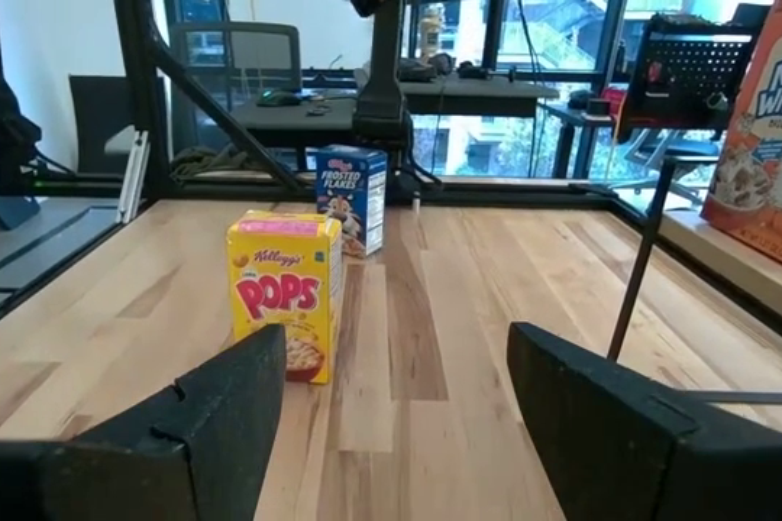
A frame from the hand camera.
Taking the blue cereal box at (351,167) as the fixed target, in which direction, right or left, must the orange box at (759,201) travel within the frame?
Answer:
left
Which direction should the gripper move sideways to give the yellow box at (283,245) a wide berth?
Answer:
right
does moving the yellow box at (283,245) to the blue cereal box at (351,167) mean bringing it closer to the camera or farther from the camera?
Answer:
farther
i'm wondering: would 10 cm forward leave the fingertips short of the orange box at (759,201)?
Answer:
yes
